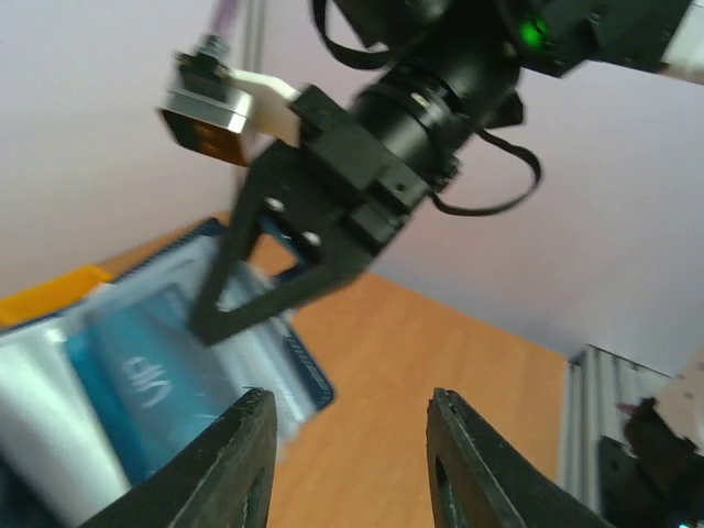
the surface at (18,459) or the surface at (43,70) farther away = The surface at (43,70)
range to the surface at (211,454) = 6 cm
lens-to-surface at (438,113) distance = 19 cm
